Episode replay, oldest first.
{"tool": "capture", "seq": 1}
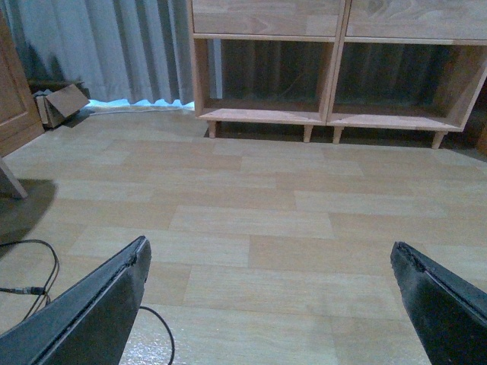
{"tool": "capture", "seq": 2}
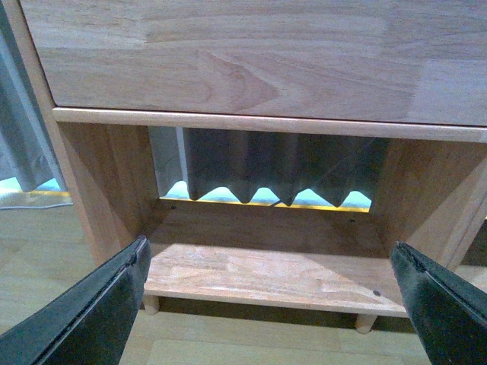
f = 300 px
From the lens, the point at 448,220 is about 42.9 centimeters away.
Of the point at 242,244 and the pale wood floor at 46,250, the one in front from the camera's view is the point at 242,244.
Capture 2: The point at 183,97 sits 34.6 centimeters from the camera.
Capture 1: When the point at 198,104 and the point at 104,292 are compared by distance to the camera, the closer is the point at 104,292.
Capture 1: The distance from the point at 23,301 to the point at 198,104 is 102.4 centimeters.
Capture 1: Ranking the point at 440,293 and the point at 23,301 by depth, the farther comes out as the point at 23,301.
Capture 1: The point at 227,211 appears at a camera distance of 99.0 centimeters.
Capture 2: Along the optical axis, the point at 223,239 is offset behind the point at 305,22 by 38.8 centimeters.
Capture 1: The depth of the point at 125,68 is 172.9 centimeters.
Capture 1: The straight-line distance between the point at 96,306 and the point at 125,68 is 191.3 centimeters.
